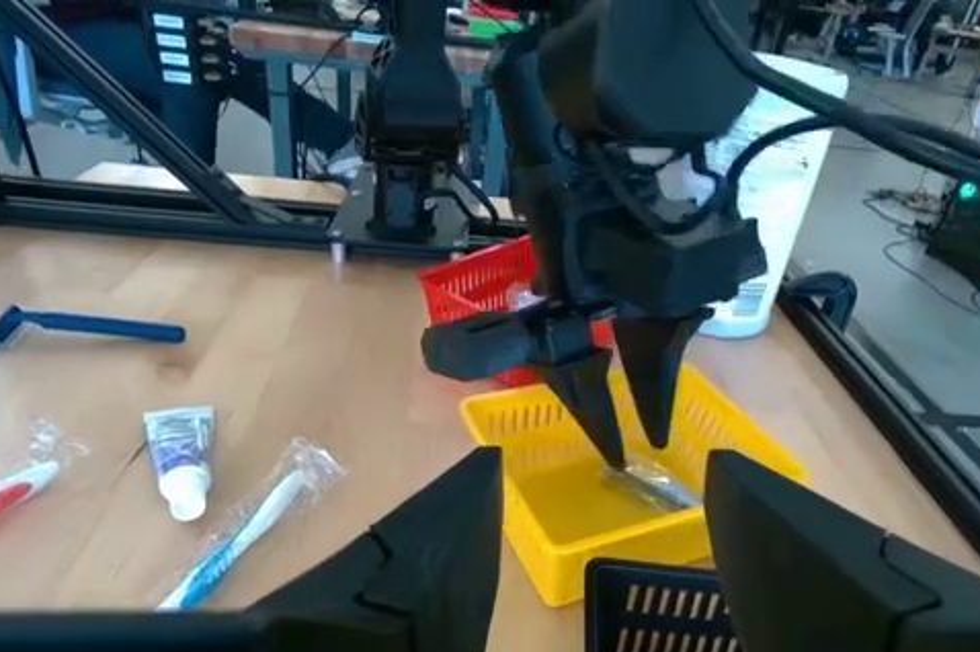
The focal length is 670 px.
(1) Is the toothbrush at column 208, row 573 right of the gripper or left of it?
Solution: left
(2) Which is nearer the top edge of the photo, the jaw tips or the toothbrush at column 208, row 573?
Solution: the jaw tips
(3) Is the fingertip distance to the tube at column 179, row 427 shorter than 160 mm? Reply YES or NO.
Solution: NO
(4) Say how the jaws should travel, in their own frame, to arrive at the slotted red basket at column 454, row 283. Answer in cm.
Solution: 8.2 cm to the left / 6.2 cm down / 39.5 cm forward
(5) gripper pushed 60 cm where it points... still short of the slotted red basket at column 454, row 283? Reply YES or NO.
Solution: NO
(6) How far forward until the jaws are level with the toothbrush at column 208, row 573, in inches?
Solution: 6.2 in
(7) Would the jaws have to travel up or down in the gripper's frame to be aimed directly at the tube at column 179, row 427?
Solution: down
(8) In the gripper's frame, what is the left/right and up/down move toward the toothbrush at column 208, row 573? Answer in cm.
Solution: 16.8 cm to the left / 14.1 cm down
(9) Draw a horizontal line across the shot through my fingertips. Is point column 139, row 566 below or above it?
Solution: below
